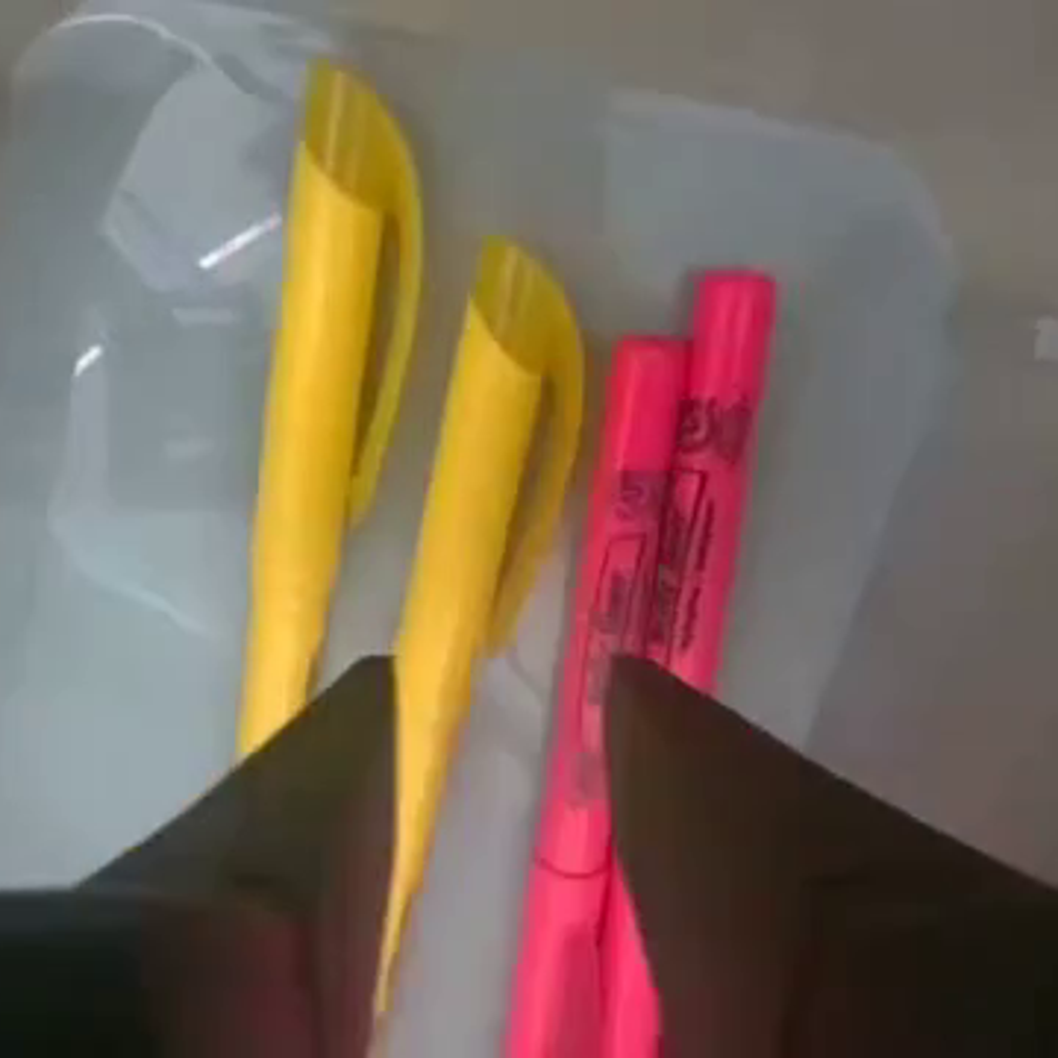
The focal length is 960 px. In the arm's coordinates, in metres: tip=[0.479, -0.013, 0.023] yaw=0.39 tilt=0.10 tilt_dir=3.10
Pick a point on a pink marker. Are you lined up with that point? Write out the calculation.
Pink marker: at (556, 971)
Where the gripper would land: (507, 628)
Gap right in the picture ≈ 0.009 m
Gap up in the picture ≈ -0.054 m
Picture right, in the arm's axes = (cos(yaw), sin(yaw)) = (cos(0.39), sin(0.39)) = (0.925, 0.380)
Picture up, in the arm's axes = (-sin(yaw), cos(yaw)) = (-0.380, 0.925)
Move = gap right × picture right + gap up × picture up = 0.009 × (0.925, 0.380) + (-0.054) × (-0.380, 0.925) = (0.029, -0.047) m
Target = tip + move = (0.479, -0.013) + (0.029, -0.047) = (0.508, -0.060) m
Distance to move = √(0.029² + (-0.047)²) = 0.055 m
Lined up (within 0.02 m)? 0.055 ≥ 0.02, so no
